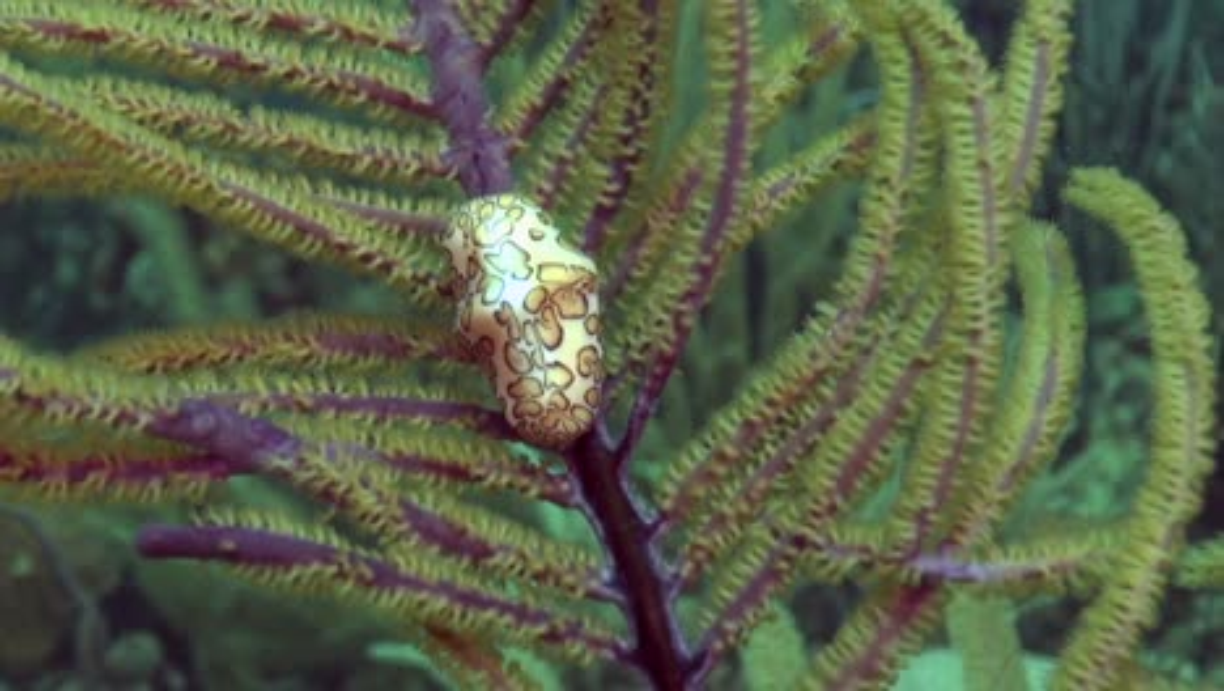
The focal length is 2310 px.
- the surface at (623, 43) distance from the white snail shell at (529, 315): 3 cm
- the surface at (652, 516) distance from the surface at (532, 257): 3 cm
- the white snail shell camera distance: 23 cm
